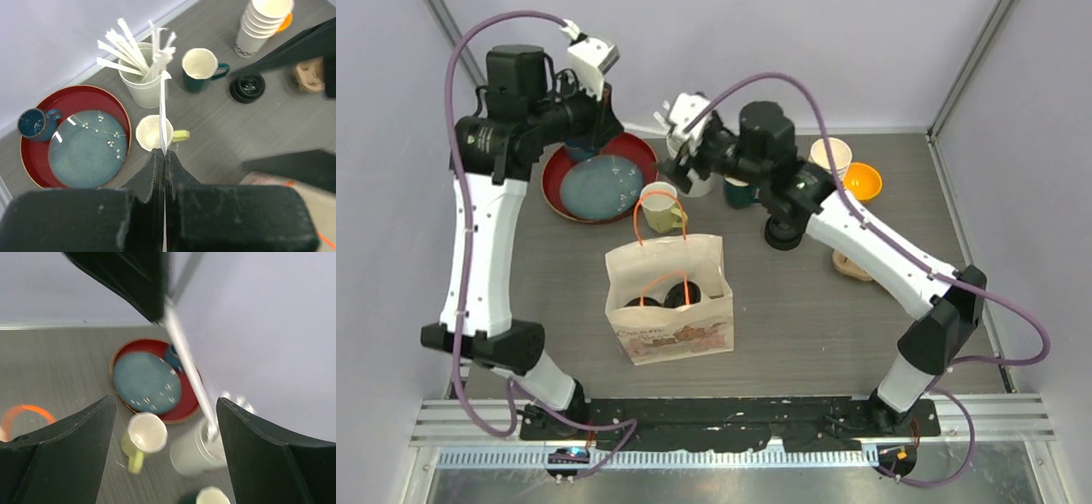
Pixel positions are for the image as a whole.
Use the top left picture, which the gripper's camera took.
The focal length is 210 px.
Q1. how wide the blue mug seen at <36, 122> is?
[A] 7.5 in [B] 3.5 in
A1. B

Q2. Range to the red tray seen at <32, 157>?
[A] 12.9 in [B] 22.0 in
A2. B

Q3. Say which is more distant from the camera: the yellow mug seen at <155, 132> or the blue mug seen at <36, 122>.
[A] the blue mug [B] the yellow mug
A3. A

